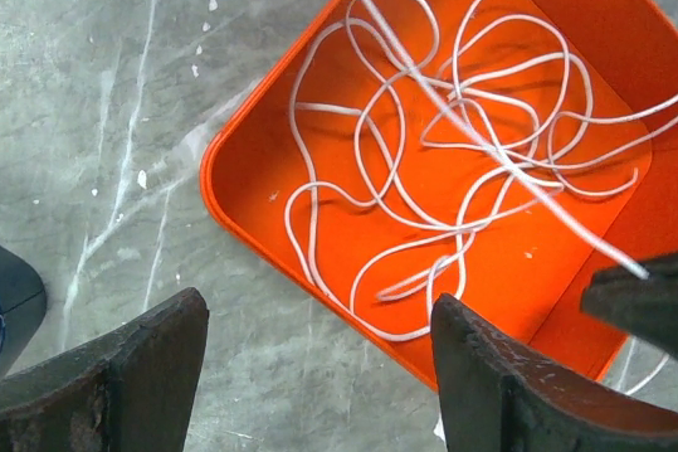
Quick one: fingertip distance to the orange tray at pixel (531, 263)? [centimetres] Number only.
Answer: 16.9
